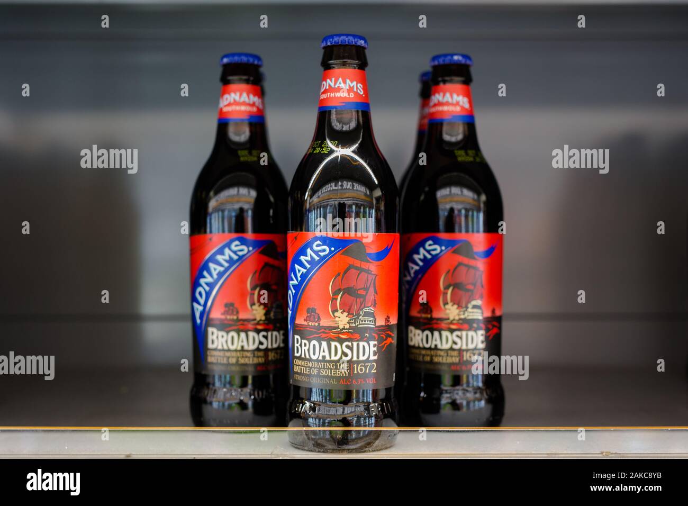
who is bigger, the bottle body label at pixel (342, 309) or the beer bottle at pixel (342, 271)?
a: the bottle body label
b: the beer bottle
b
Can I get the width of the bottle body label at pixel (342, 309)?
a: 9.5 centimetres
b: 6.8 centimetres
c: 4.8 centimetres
b
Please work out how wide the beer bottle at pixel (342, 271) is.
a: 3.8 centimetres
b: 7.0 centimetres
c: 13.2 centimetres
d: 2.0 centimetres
b
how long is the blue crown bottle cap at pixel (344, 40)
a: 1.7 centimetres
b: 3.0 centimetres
b
